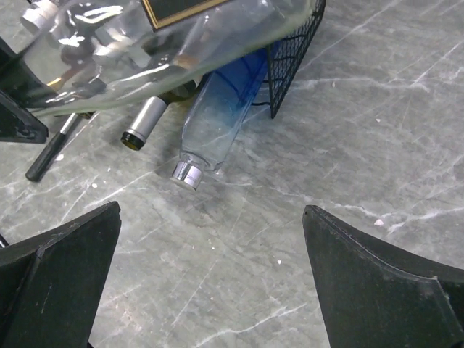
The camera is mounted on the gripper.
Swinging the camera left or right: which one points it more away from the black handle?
right
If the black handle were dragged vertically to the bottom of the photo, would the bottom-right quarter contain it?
no
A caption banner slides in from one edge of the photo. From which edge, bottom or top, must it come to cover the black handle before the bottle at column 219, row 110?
bottom
